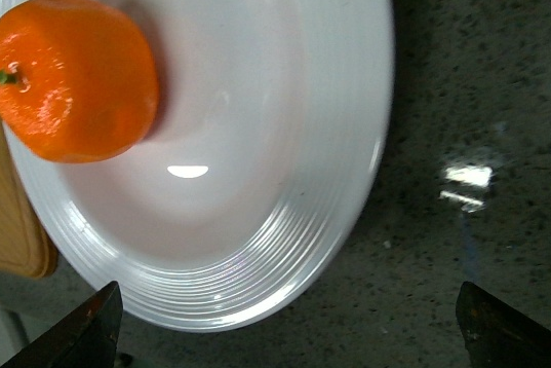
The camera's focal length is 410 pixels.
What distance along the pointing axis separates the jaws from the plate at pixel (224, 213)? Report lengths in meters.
0.082
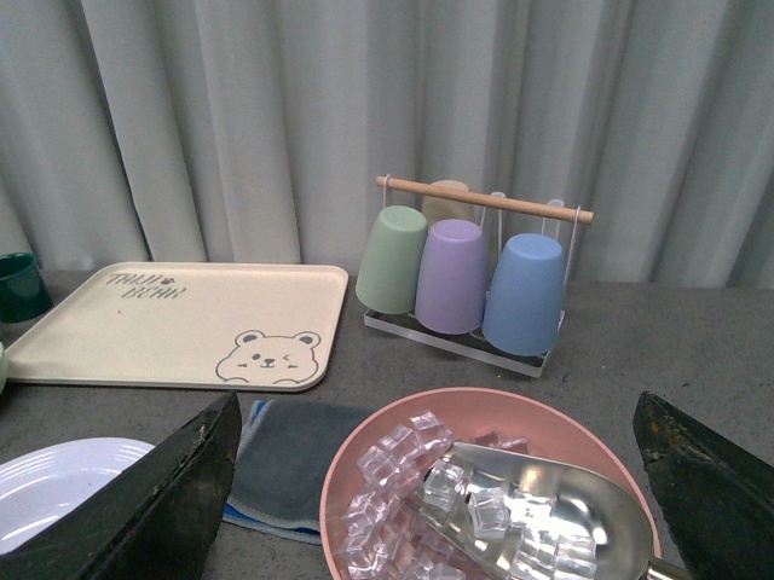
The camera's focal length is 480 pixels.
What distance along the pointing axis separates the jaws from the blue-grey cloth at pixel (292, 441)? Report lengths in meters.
0.240
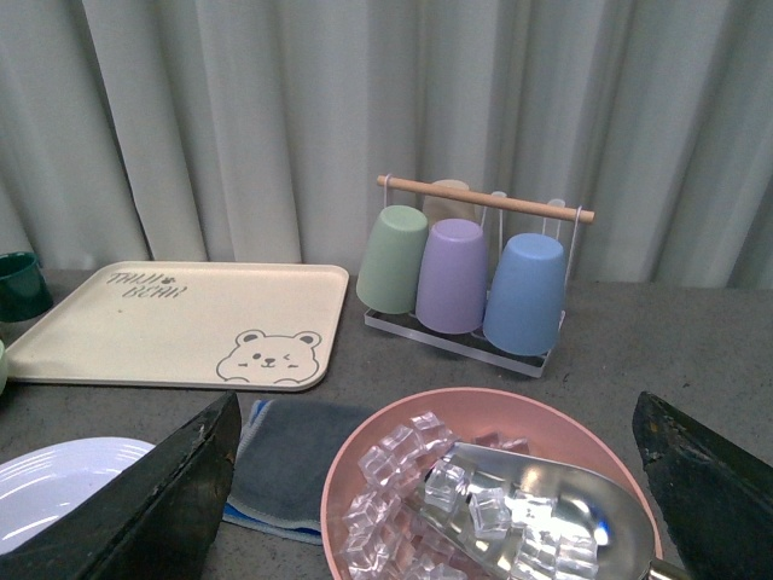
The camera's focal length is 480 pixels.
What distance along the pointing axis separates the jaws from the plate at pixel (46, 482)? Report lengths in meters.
0.185
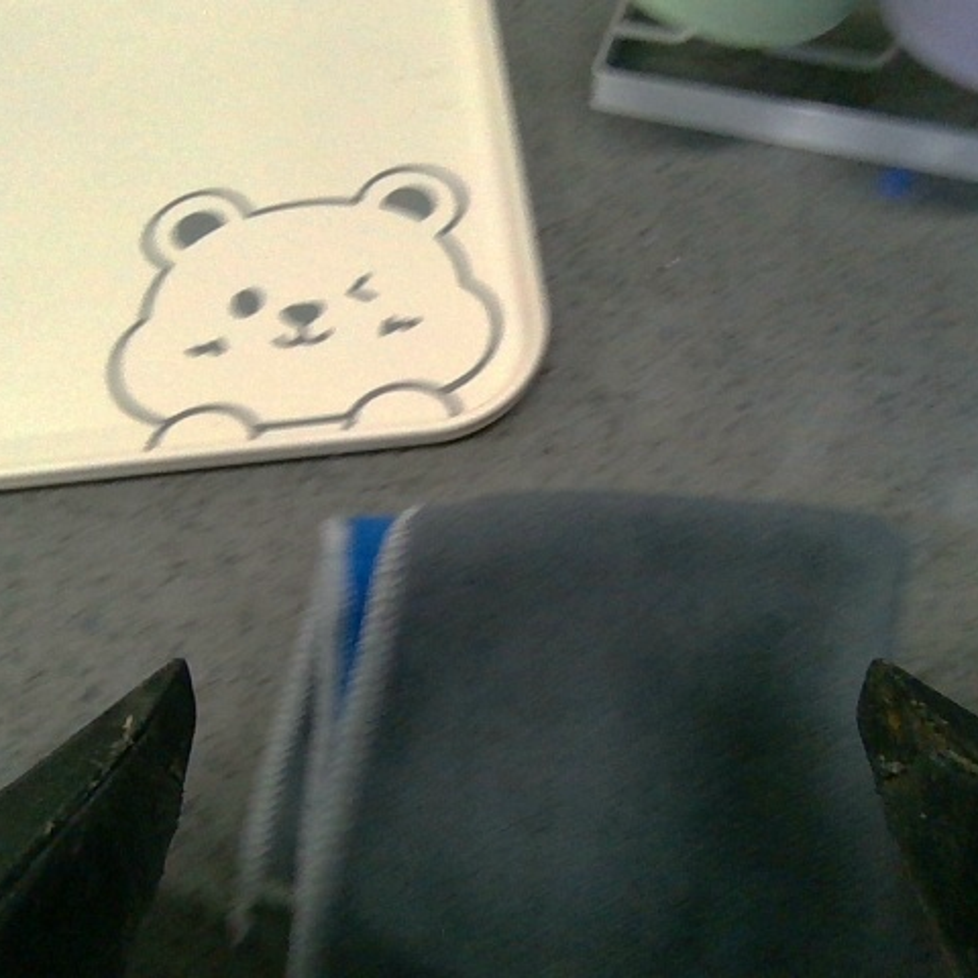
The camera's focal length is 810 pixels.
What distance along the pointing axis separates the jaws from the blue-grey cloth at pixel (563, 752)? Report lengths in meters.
0.044
